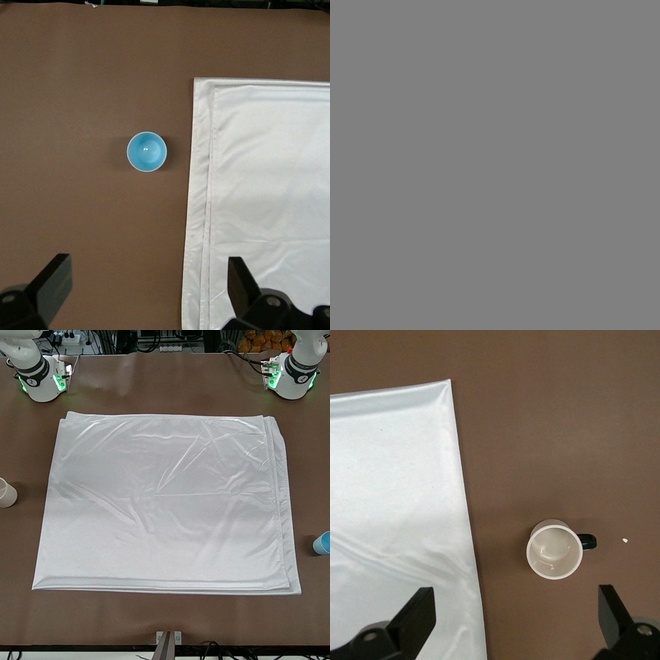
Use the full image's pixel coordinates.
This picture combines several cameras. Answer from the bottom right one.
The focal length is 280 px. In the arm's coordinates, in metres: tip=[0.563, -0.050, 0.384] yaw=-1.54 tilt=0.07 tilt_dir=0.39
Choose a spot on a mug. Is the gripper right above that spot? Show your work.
Mug: at (555, 549)
Where the gripper would land: (533, 508)
Offset right in the picture: about 0.042 m
Offset up in the picture: about -0.082 m
Picture right, in the arm's axes = (cos(yaw), sin(yaw)) = (cos(-1.54), sin(-1.54)) = (0.031, -1.000)
Picture up, in the arm's axes = (-sin(yaw), cos(yaw)) = (1.000, 0.031)
Move = offset right * picture right + offset up * picture up = 0.042 * (0.031, -1.000) + (-0.082) * (1.000, 0.031) = (-0.081, -0.045) m
New position = tip + move = (0.563, -0.050) + (-0.081, -0.045) = (0.482, -0.095) m
Distance to move = sqrt((-0.081)^2 + (-0.045)^2) = 0.093 m
Lined up (within 0.02 m)? 0.093 >= 0.02, so no
